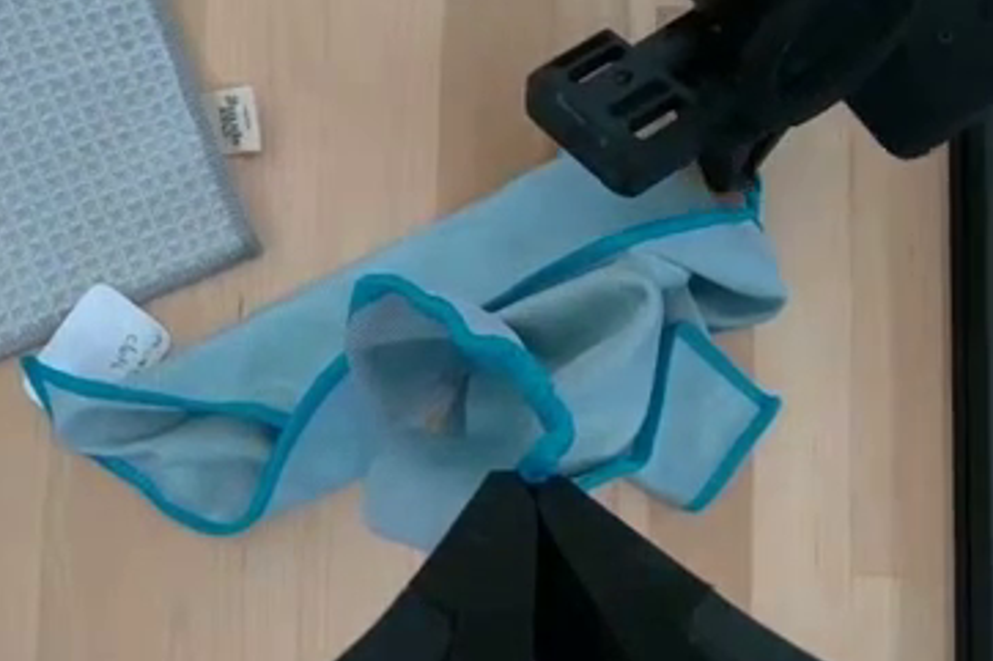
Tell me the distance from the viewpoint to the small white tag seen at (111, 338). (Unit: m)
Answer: 0.325 m
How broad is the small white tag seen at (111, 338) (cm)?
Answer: 3.1 cm
